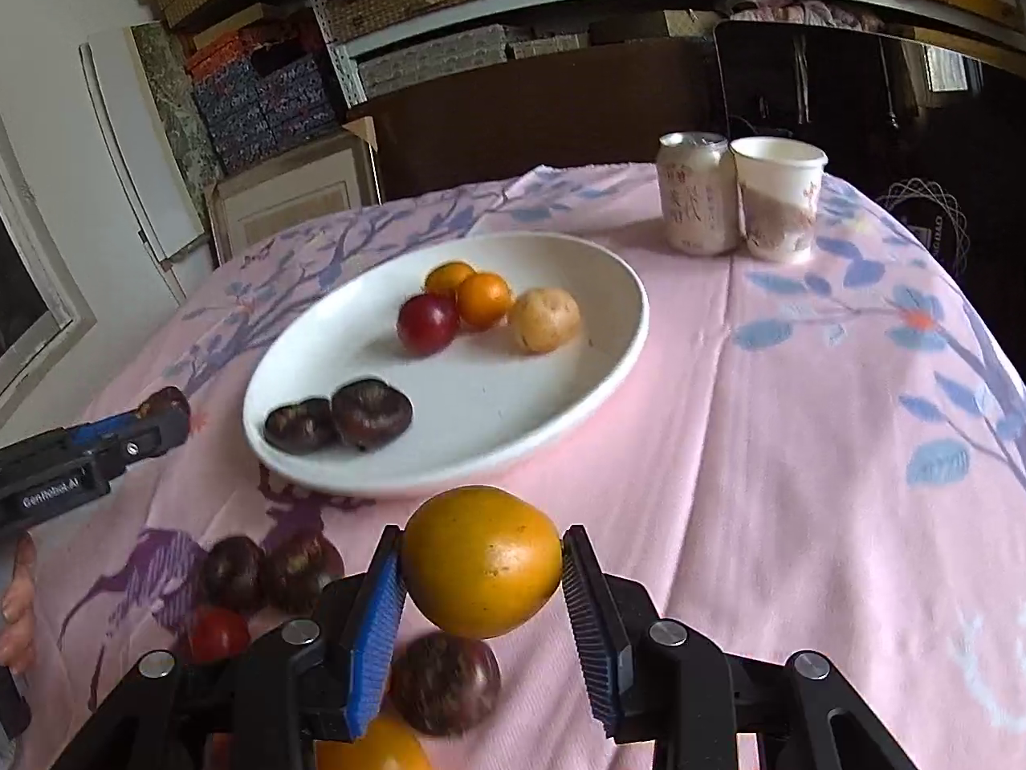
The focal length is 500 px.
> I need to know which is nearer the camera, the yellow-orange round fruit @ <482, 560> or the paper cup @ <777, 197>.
yellow-orange round fruit
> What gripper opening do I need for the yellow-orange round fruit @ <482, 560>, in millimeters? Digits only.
35
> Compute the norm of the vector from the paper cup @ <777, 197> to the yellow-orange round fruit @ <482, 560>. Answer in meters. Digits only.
0.323
